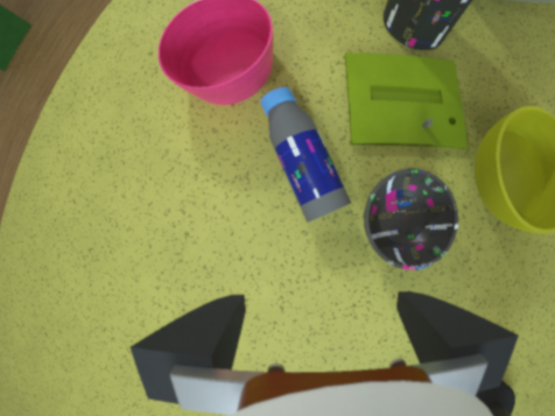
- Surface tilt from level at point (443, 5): 90 degrees
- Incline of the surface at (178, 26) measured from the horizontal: 85 degrees
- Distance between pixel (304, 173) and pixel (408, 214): 11 centimeters
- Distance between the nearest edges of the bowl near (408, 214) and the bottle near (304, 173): 1 centimeter
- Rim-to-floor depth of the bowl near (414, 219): 3 centimeters
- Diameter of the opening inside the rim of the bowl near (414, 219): 8 centimeters
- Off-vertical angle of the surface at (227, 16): 8 degrees
